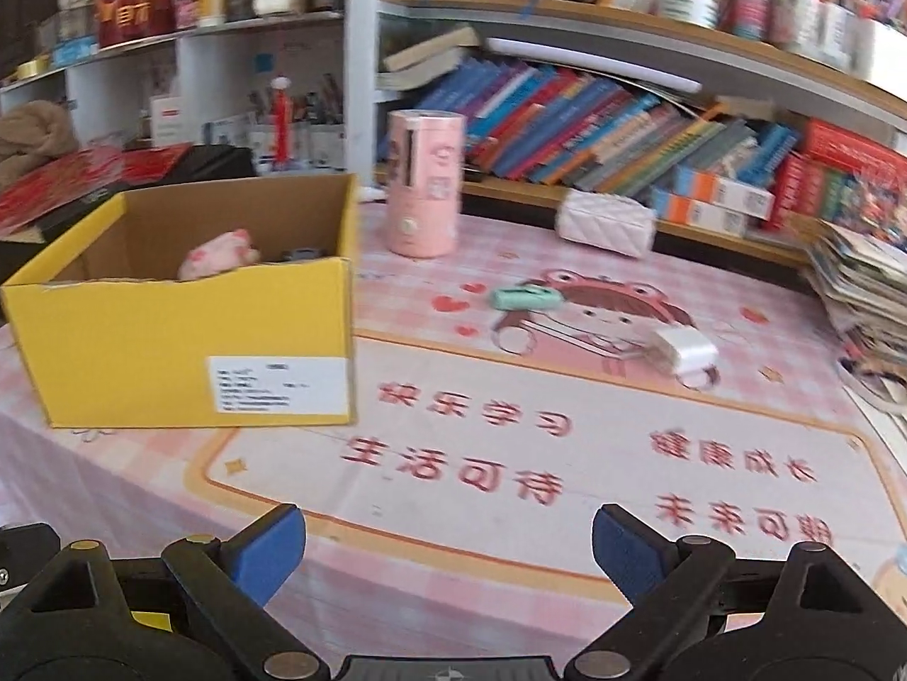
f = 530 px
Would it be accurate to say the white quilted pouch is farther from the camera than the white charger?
Yes.
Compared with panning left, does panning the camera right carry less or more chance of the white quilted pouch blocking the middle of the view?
More.
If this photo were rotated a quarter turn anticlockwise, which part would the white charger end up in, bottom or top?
Top.
